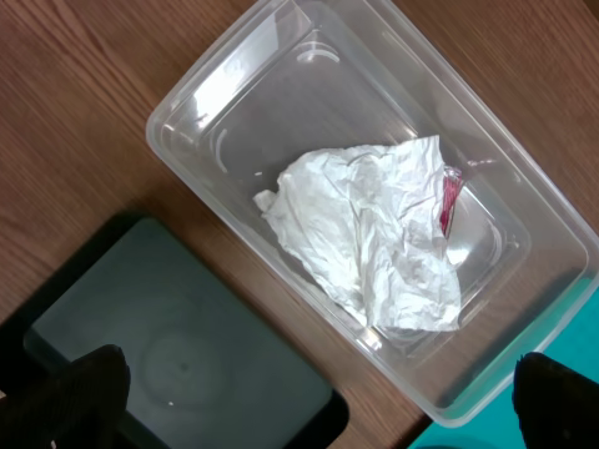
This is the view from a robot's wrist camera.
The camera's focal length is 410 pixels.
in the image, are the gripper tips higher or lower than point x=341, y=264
lower

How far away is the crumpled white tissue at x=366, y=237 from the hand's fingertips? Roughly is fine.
about 24 cm

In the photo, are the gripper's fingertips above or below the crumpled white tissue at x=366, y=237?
below

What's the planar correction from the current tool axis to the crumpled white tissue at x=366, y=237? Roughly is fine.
4 cm right and 8 cm down

